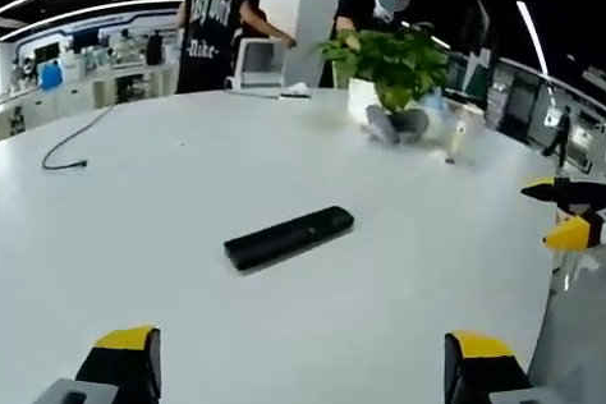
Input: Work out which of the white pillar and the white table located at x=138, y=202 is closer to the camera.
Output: The white table.
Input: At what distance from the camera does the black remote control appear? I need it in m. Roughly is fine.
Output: 0.28 meters.
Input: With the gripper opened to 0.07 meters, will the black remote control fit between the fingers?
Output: Yep.
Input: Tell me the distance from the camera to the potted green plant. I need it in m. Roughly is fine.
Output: 0.61 meters.
